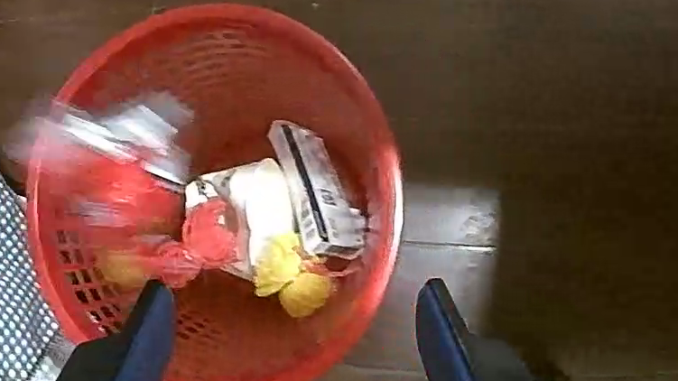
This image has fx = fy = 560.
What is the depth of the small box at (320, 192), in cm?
39.8
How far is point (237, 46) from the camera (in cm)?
30.6
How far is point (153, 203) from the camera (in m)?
0.389
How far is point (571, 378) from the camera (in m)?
0.378
